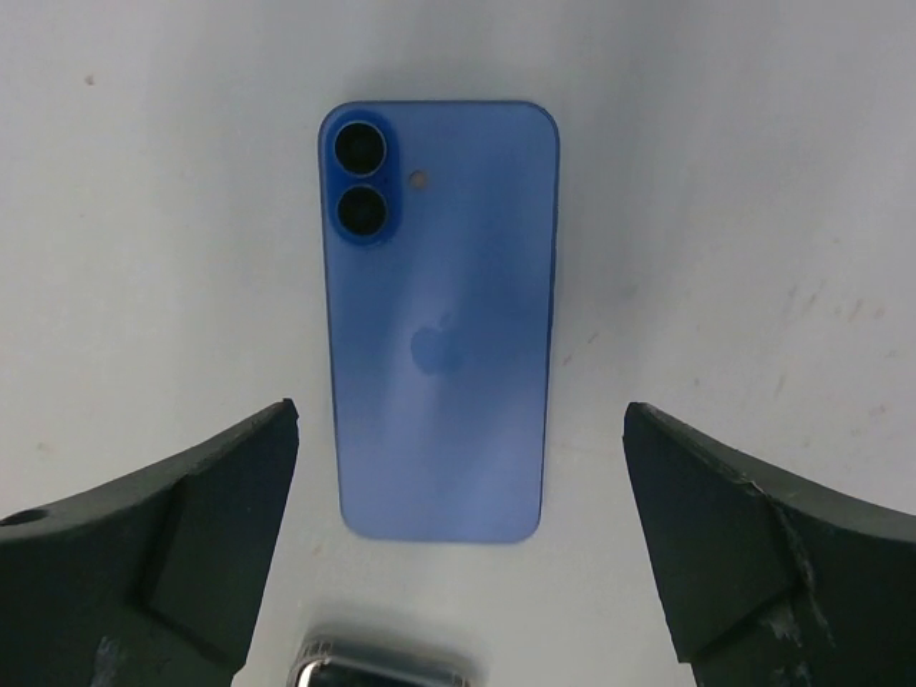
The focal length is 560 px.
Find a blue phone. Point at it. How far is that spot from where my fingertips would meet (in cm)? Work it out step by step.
Where the fingertips would meet: pixel (459, 410), depth ≈ 14.9 cm
Blue phone: pixel (440, 189), depth ≈ 16.3 cm
Ahead = object depth - fingertip depth = 16.3 - 14.9 = 1.4 cm
Right of the fingertips ≈ -0.6 cm
Down from the fingertips ≈ -6.3 cm
Total distance = sqrt(ahead^2 + right^2 + down^2) = sqrt(1.4^2 + (-0.6)^2 + (-6.3)^2) = 6.5 cm
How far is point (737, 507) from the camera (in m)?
0.09
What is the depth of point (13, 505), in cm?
21.0
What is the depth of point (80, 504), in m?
0.08
